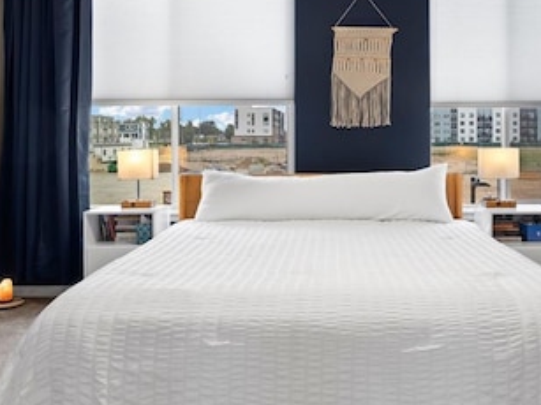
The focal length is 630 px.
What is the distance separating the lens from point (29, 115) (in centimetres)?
428

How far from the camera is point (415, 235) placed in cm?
292

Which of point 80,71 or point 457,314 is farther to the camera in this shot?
point 80,71

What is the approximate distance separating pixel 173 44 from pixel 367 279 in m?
2.82

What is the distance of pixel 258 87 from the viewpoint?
4295 mm

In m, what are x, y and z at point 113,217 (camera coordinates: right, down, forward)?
(-1.01, 0.09, 4.22)

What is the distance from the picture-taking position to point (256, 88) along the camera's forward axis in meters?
4.30

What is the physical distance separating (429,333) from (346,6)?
2.93 m

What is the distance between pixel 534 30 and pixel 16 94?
137 inches

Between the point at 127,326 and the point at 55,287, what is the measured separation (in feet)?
9.02

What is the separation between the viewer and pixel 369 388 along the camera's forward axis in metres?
1.74

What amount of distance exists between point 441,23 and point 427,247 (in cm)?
213

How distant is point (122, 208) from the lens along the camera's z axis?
416cm

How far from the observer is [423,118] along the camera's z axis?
163 inches

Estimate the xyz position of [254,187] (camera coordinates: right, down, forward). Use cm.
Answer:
(-8, -9, 357)

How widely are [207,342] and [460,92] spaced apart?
2.99m

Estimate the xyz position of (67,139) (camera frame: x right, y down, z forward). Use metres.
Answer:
(-1.32, -0.42, 4.25)

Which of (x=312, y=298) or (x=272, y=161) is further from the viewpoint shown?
(x=272, y=161)

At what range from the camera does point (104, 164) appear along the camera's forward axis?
456 centimetres

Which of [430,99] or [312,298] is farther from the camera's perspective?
[430,99]

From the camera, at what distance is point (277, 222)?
3391 millimetres
